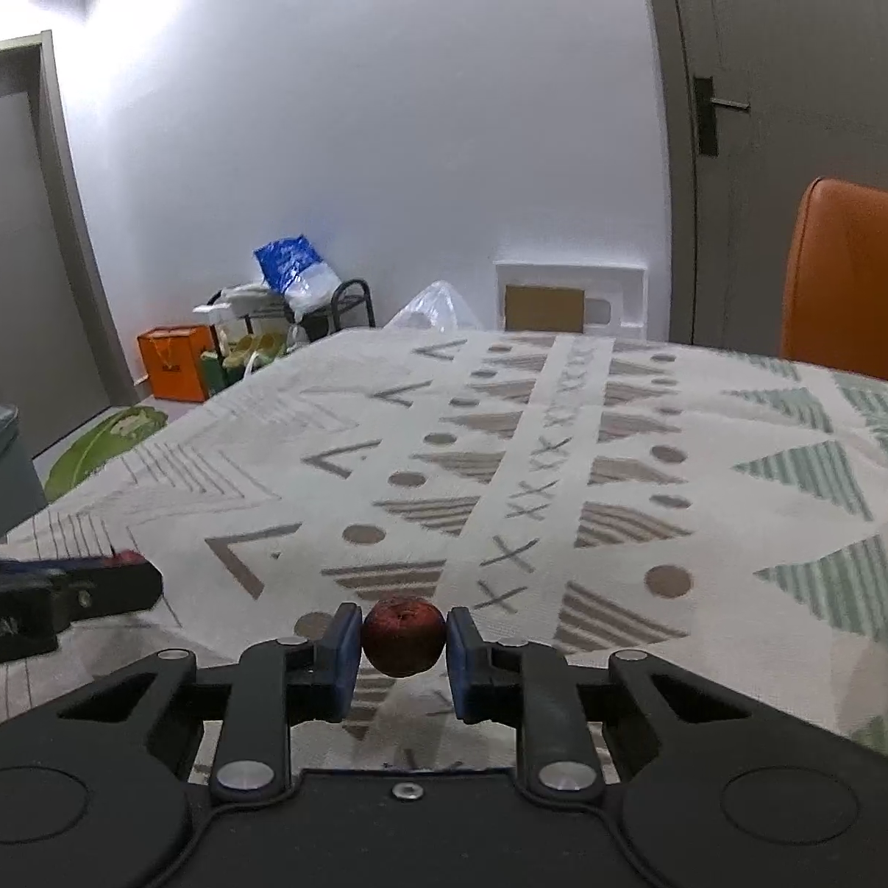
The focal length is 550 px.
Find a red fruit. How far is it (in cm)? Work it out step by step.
Location: (402, 636)
Edges: (403, 597), (403, 676)
Apparent size = 676 - 597 = 79 px
Real size ≈ 1.9 cm
Depth = focal length × real size / apparent size = 550 × 1.9 / 79 = 13.2 cm
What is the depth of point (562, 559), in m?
0.204
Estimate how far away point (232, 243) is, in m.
1.970
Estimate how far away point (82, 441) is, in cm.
224.0
